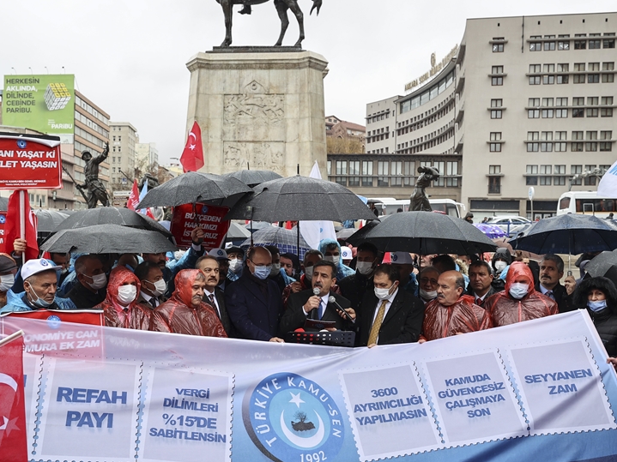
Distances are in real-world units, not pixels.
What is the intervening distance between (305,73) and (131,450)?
1232 centimetres

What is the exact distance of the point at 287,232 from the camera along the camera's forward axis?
33.3ft

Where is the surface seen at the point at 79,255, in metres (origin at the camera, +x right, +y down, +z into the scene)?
(-2.12, 0.22, 5.92)

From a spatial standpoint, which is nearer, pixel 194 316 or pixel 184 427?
pixel 184 427

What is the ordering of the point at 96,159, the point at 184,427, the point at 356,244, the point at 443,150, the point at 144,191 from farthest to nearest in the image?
1. the point at 443,150
2. the point at 96,159
3. the point at 144,191
4. the point at 356,244
5. the point at 184,427

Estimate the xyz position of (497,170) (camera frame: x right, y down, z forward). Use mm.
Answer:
(18368, -5942, 65592)

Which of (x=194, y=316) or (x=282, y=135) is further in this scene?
(x=282, y=135)

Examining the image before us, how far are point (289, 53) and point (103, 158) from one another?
16.7ft

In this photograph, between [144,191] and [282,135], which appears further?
[282,135]

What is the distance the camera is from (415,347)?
4659 millimetres

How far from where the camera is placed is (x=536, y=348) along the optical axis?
4.77 meters

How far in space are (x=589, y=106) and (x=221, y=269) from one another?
67.2 meters

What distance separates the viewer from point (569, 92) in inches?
2610

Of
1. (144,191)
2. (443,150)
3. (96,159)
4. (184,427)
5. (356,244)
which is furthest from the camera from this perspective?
(443,150)

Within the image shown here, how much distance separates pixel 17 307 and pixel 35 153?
2.23 meters

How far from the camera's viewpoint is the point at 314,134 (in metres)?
15.4

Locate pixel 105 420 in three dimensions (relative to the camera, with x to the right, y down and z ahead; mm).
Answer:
(-1285, 1198, 4030)

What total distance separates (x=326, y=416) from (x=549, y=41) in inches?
2717

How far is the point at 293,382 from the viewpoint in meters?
4.42

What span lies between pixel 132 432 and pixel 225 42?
12.9 m

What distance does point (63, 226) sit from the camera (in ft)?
22.9

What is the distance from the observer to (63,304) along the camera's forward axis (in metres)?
5.12

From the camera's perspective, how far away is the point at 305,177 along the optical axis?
6.12 meters
